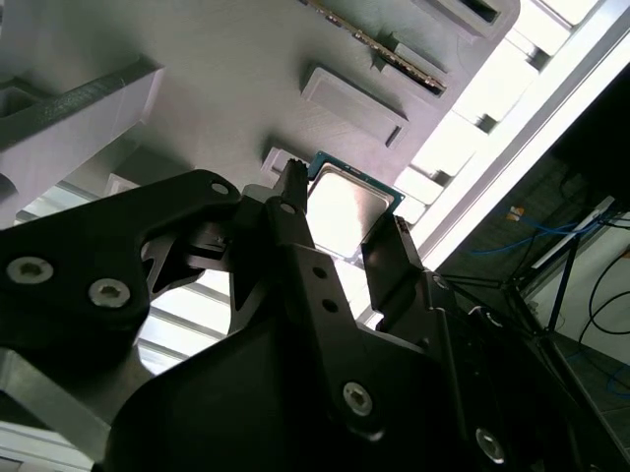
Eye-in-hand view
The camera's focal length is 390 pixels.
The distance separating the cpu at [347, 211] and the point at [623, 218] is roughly 47.7 inches.
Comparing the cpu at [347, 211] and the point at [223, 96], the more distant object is the point at [223, 96].
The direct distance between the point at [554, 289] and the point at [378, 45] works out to 51.3 inches.
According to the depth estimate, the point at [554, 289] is 47.9 inches from the camera.
